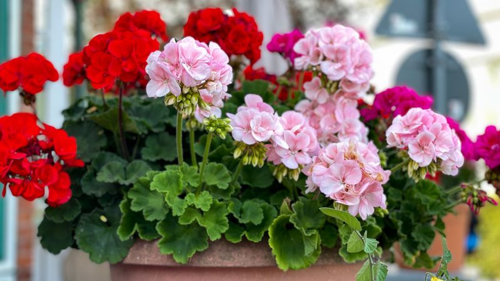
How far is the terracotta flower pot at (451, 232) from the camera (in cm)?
334.6
